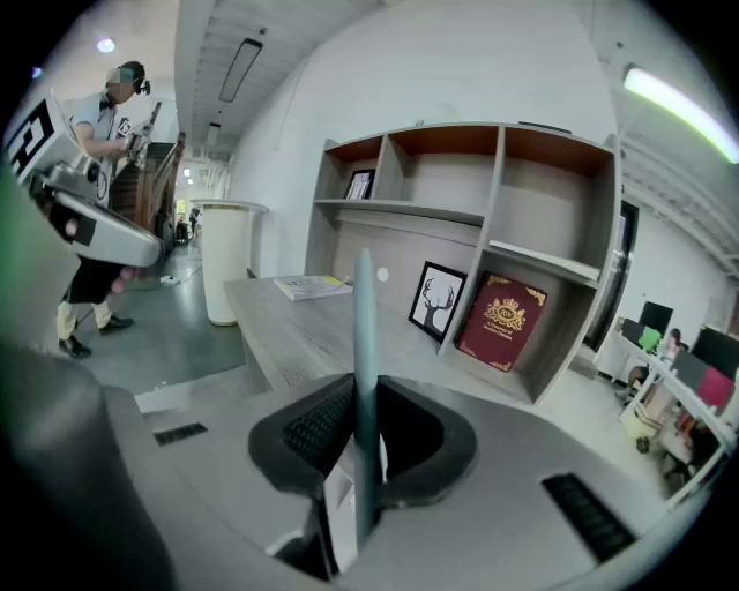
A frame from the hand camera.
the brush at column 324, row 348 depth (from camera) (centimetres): not in this picture
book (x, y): column 364, row 335
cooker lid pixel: not visible
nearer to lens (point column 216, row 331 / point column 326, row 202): point column 326, row 202
